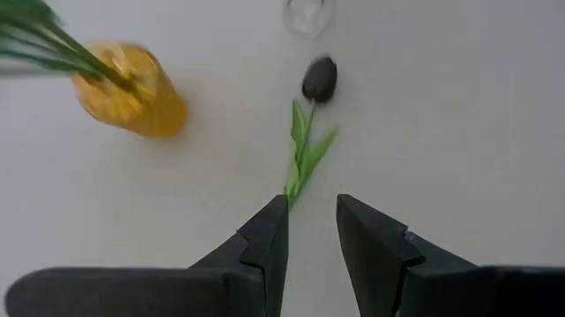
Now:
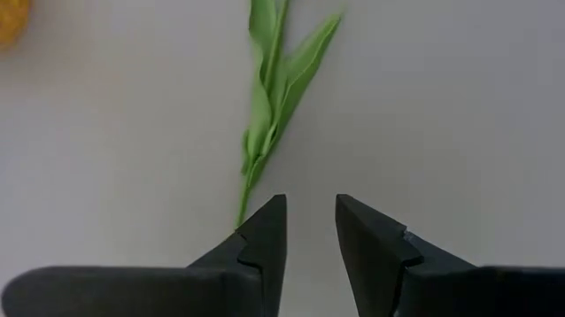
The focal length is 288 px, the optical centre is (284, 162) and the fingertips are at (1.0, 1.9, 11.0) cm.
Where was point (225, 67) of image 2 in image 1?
[276, 155]
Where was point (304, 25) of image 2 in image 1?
[319, 132]
